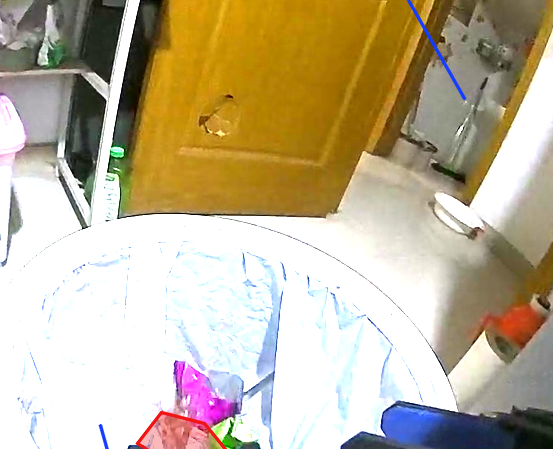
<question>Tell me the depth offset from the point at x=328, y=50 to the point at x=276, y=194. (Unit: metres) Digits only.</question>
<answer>0.20</answer>
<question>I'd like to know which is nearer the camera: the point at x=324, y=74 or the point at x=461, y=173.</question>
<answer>point at x=324, y=74</answer>
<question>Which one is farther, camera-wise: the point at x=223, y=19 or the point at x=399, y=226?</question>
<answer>point at x=399, y=226</answer>
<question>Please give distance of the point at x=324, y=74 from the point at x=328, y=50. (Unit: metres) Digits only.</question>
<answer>0.08</answer>
